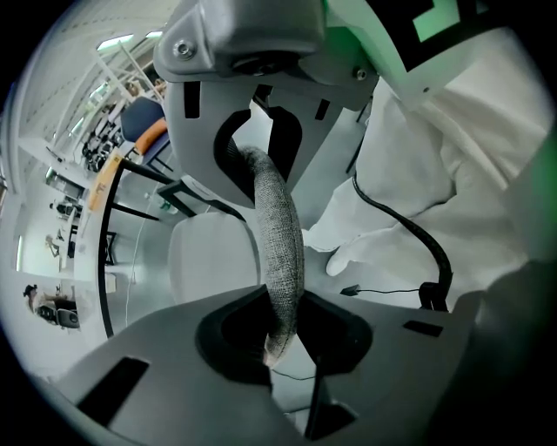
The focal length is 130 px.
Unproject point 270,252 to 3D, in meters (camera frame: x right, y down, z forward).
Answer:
(-0.007, 0.021, 0.085)

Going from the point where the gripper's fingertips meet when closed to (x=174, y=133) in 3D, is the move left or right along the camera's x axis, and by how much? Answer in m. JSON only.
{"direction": "left", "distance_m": 0.055}

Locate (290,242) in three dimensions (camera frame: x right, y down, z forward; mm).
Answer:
(6, 14, 84)

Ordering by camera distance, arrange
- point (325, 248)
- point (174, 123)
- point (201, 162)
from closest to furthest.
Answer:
point (174, 123) → point (201, 162) → point (325, 248)

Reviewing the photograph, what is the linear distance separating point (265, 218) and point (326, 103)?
0.08m

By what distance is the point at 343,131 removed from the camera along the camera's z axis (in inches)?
44.02

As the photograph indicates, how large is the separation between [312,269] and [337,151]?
3.398 ft

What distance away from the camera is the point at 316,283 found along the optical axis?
0.82m

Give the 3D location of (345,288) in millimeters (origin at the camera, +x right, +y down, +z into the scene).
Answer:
(421, 448, 757)

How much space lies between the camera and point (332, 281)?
81.8 centimetres

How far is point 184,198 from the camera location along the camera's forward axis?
44.86 inches

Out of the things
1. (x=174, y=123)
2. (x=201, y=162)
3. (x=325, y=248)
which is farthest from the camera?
(x=325, y=248)

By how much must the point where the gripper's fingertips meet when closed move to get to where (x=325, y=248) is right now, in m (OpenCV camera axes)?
(0.248, 0.109, 0.621)

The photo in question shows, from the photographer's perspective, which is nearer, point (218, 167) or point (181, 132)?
point (181, 132)

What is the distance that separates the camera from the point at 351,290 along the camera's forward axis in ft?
2.32

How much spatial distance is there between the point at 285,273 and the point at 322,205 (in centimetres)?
94.2

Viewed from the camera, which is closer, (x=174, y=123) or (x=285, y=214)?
(x=174, y=123)

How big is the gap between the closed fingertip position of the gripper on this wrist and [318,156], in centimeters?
118.4

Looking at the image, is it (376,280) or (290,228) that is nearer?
(290,228)

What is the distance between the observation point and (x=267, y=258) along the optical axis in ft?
0.28

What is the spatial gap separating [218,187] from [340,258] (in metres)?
0.85

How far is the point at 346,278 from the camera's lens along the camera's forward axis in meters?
0.82

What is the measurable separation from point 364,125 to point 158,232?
2497 mm

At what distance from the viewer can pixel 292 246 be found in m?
0.08

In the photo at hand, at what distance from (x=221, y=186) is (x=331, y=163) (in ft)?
3.83

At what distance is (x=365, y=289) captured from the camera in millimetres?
785

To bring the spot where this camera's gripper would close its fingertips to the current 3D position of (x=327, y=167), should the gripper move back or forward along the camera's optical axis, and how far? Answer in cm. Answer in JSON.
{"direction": "forward", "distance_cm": 92.0}
